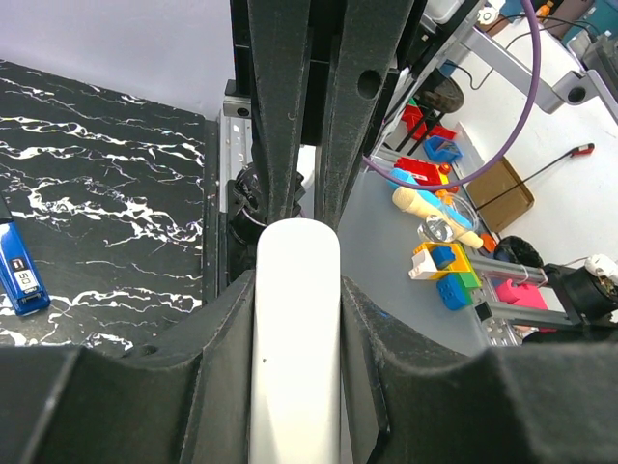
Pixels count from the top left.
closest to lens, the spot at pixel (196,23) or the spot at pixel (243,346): The spot at pixel (243,346)
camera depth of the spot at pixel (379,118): 17.2 centimetres
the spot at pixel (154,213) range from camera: 53.2 centimetres
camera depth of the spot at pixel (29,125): 52.3 centimetres
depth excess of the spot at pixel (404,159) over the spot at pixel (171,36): 28.6 centimetres
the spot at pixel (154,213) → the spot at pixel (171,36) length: 29.1 centimetres
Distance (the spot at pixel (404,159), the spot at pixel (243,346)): 83.4 centimetres
